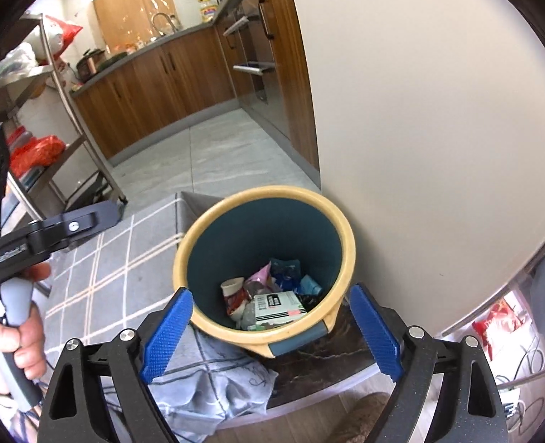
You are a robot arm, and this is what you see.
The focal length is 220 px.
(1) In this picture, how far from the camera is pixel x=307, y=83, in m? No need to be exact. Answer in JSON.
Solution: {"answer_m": 0.45}
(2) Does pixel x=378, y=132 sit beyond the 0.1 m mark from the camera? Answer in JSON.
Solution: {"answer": true}
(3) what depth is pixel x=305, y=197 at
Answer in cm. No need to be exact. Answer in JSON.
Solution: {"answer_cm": 34}
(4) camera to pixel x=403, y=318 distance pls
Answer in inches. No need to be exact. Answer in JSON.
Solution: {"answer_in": 9}
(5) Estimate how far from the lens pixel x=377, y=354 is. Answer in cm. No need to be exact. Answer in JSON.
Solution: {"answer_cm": 7}
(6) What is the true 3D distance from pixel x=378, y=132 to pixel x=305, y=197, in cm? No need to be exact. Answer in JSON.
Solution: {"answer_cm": 18}
